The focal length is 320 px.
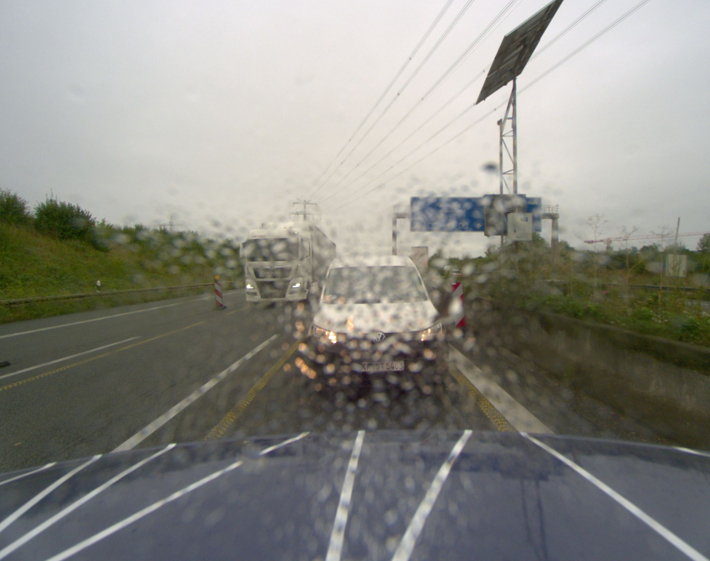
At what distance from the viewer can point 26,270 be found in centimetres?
1818

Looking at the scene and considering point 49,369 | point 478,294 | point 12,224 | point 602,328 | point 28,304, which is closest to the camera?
point 602,328

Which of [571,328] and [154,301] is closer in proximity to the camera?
[571,328]

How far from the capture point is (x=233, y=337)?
27.3ft

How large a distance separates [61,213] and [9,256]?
801cm

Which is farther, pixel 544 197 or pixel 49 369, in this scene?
pixel 544 197

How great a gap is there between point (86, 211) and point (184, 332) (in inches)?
1012

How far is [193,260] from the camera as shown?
127ft

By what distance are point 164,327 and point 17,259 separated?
15712 mm

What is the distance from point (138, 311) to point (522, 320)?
15.9m

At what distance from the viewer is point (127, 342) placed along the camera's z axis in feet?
26.7

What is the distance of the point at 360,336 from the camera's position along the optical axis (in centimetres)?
365

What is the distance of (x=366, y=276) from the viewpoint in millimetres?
5125

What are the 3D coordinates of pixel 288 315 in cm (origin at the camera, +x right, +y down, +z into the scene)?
(-250, 134, 1219)

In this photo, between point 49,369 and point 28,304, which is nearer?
point 49,369

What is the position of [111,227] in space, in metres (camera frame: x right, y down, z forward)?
(-22.99, -5.09, 30.52)

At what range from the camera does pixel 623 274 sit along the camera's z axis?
98.7ft

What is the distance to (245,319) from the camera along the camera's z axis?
37.3 feet

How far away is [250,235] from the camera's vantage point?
13.4 metres

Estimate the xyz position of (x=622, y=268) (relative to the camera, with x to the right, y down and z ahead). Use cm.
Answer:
(2813, -132, 3236)

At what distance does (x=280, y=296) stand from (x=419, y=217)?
28.6 metres

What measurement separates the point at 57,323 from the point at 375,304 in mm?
12774

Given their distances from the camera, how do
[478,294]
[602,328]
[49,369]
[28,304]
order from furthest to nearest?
[28,304] → [478,294] → [49,369] → [602,328]
